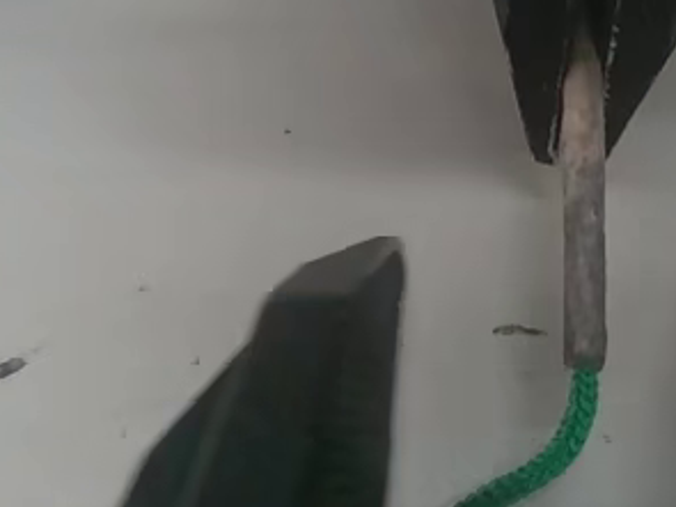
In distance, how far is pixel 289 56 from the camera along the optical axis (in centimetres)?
12.8

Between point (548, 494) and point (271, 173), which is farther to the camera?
point (271, 173)

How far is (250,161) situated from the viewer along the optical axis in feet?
0.395

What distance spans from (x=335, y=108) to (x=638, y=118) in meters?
0.041

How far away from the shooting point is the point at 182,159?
0.122 metres

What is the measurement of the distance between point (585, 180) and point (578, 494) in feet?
0.111

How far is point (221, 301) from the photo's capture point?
112mm

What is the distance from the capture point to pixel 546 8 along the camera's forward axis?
0.096 meters

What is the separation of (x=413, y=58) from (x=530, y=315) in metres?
0.042

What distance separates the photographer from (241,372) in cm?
7.3

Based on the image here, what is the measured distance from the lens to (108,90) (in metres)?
0.129

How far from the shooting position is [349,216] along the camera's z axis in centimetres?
11.5

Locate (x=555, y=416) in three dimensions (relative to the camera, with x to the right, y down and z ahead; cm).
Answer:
(2.4, 1.8, 9.9)

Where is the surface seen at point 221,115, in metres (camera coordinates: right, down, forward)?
(-0.015, -0.019, 0.125)

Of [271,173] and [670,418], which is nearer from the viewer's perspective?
[670,418]

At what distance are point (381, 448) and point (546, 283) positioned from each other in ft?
0.108

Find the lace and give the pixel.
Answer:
(489, 501)
